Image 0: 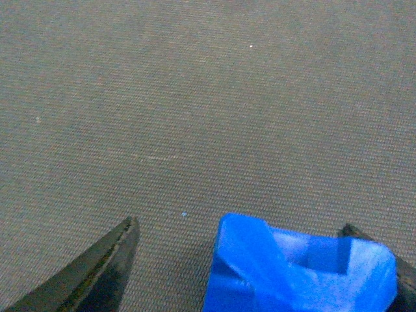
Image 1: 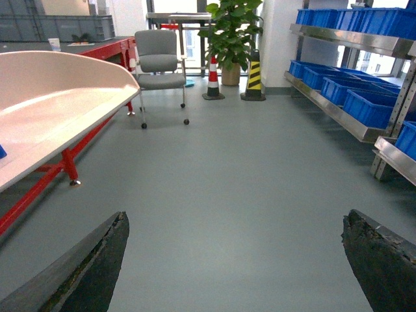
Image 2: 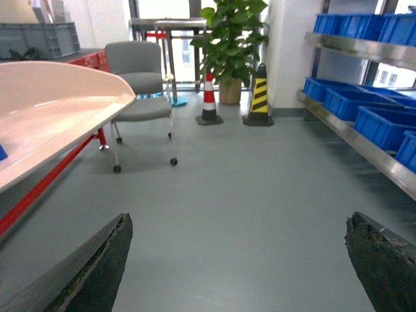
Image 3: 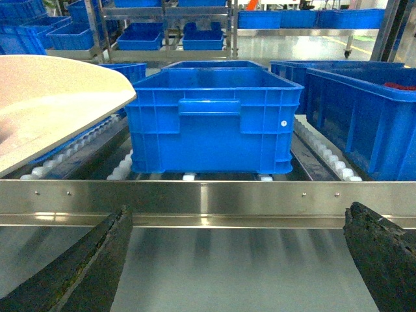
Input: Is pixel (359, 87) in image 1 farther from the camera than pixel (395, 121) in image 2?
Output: yep
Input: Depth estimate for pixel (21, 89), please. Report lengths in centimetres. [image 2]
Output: 35.7 cm
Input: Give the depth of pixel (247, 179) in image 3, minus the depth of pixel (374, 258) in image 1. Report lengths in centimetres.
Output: 44.3 cm
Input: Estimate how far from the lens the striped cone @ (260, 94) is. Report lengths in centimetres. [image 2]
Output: 277.3 cm
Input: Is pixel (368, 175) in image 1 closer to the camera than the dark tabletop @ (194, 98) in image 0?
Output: nope
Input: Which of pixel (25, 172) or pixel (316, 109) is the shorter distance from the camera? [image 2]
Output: pixel (25, 172)
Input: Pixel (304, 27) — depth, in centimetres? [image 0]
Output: 20.9 cm
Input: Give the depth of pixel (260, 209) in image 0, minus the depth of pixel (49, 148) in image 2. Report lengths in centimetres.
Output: -11.9 cm
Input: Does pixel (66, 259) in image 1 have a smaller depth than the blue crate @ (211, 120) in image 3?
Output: yep
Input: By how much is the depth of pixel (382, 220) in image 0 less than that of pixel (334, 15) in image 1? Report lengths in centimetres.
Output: 211.3 cm
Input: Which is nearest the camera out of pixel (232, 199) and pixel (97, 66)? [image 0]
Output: pixel (232, 199)
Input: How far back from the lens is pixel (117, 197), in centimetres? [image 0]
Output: 15.9 cm
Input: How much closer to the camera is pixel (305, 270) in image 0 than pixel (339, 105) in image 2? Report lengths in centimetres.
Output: 195.6 cm
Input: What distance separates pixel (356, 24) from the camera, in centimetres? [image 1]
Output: 191.5 cm
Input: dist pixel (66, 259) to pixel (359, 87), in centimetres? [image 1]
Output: 283.4 cm
